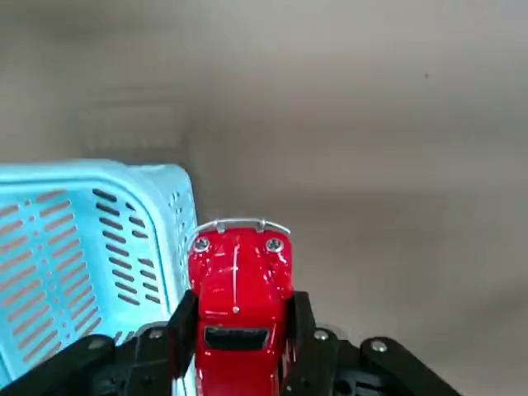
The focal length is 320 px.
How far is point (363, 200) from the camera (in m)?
0.429
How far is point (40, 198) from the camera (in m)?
0.392
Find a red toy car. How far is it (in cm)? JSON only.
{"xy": [239, 256], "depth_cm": 13.1}
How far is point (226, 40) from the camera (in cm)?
38.1
